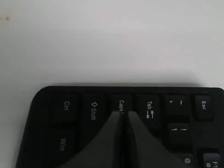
(1) Determine whether the keyboard near (186,114) is positioned at a distance of less than 4 inches from the camera.
(a) No (b) Yes
Solution: a
(2) Give me the depth of the point at (64,29).
(a) 7.6 inches (b) 14.8 inches (c) 4.0 inches (d) 2.0 inches
Solution: a
(3) Checking: how far is the point at (39,116) from my camera right now?
(a) 6.1 inches (b) 10.8 inches
Solution: a
(4) Find the distance between the point at (36,0) and the camera.
(a) 8.0 inches (b) 4.2 inches
Solution: a
(5) What's the camera's distance to the point at (208,59)?
(a) 11.7 inches (b) 4.7 inches (c) 7.4 inches (d) 18.6 inches
Solution: c
(6) Tell me how far into the scene the point at (60,24) sits, measured from the camera.
(a) 7.7 inches (b) 3.8 inches (c) 5.4 inches
Solution: a
(7) Camera-to-point at (79,108) range?
(a) 12.3 inches (b) 25.0 inches (c) 6.0 inches (d) 50.8 inches
Solution: c
